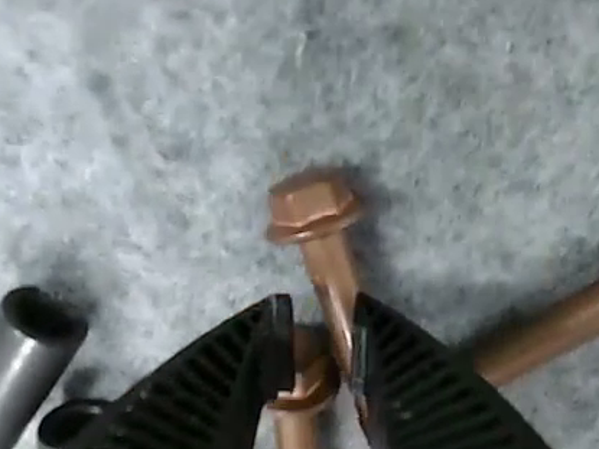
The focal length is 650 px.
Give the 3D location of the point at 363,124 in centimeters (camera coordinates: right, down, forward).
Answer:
(1.2, -1.9, 12.3)

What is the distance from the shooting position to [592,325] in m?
0.131

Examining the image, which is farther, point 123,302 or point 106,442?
point 123,302

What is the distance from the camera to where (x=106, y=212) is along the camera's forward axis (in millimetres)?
129

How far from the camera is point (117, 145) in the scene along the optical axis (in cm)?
12.3

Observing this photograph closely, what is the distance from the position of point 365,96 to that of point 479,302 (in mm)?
50

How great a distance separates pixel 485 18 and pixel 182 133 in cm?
5.9

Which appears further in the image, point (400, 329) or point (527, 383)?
point (527, 383)

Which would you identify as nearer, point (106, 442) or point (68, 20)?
point (106, 442)

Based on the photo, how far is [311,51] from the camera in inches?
4.62

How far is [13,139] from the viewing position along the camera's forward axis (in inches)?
4.86

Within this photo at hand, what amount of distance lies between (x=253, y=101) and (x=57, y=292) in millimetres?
58

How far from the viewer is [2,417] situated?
0.458 feet

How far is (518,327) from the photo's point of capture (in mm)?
139

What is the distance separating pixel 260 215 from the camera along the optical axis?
5.12 inches

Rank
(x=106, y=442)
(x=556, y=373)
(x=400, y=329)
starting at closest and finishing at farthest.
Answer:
(x=106, y=442), (x=400, y=329), (x=556, y=373)

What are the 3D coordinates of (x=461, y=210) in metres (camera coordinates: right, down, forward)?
(0.032, -0.003, 0.129)

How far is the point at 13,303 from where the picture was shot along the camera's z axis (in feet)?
0.439

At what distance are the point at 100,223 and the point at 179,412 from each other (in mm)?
47

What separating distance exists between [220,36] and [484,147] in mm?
53

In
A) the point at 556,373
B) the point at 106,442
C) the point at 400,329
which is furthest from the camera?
the point at 556,373

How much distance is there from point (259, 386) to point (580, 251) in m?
0.069

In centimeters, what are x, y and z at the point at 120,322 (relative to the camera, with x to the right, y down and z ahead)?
(-3.7, 2.0, 13.9)
